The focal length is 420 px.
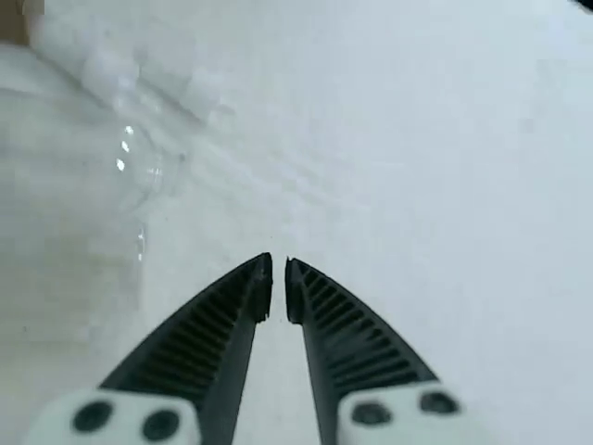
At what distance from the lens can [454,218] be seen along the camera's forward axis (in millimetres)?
302

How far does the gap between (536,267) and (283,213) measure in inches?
8.36

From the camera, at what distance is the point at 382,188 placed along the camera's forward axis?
0.916ft

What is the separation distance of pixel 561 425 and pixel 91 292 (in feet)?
0.989

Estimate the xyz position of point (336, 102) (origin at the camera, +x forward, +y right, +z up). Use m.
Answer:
(0.289, 0.021, 0.083)

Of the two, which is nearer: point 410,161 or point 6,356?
point 6,356

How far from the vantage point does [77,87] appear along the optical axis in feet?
0.704

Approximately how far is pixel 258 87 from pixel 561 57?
0.407 metres

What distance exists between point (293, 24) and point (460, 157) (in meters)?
0.161

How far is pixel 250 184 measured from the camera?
238mm

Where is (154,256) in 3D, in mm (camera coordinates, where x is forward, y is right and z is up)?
(209, -76, -17)

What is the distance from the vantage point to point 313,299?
116 millimetres

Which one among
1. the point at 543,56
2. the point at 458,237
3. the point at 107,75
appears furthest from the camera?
the point at 543,56

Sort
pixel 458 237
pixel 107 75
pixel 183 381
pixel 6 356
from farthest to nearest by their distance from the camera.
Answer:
pixel 458 237 → pixel 107 75 → pixel 6 356 → pixel 183 381

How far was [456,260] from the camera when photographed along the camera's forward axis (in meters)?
0.287

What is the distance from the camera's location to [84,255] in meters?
0.196

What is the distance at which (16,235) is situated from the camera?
18.4 centimetres

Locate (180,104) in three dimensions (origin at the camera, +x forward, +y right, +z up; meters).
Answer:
(0.235, -0.071, 0.067)

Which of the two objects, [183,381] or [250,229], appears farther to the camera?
[250,229]

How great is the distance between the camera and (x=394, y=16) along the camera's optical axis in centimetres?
35.4

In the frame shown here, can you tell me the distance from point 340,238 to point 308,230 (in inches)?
0.83

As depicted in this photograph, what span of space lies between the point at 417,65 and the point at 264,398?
27.8 cm

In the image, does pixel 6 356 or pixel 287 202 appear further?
pixel 287 202
